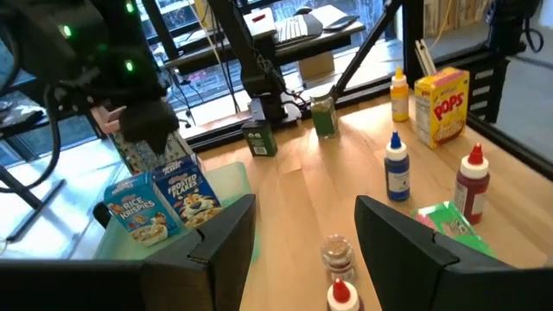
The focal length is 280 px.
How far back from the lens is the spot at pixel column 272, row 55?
41.7 in or so.
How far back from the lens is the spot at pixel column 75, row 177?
110.5 in or so.
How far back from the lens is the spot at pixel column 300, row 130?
27.2 in or so.
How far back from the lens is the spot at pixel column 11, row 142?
128.7 in or so.
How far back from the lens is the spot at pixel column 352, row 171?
20.5 in or so.
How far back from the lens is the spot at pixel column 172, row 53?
43.1 in or so.
